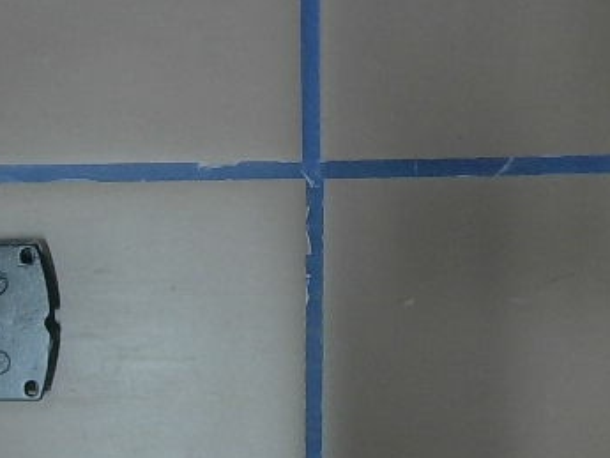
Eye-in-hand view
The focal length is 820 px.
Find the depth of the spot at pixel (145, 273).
45.5 centimeters.
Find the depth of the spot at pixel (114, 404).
45.8 centimeters.
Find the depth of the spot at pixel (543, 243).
45.4 centimeters.
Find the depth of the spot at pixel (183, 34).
44.9 centimeters.
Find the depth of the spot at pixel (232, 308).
45.6 centimeters.
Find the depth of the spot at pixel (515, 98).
45.1 centimeters.
